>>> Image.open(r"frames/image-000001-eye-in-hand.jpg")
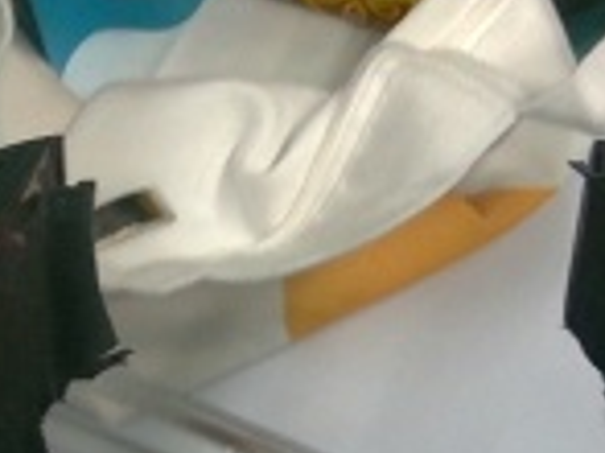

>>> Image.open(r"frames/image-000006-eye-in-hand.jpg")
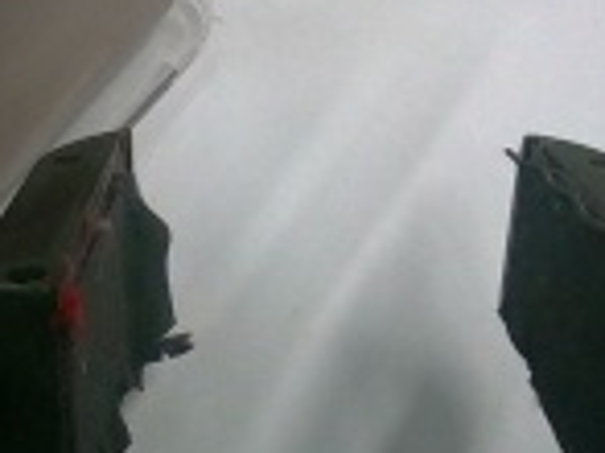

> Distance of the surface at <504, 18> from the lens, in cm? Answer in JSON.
{"value_cm": 15.8}
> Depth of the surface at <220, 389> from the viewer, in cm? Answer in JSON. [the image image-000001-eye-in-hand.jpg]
{"value_cm": 22.7}
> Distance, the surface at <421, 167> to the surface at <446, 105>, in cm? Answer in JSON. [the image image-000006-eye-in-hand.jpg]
{"value_cm": 1.4}
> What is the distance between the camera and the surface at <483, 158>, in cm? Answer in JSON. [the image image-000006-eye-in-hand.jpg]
{"value_cm": 14.1}
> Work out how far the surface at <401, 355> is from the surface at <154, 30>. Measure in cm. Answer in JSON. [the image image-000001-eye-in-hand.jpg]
{"value_cm": 12.4}
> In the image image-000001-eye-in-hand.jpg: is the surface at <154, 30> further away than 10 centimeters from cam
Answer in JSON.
{"value": true}
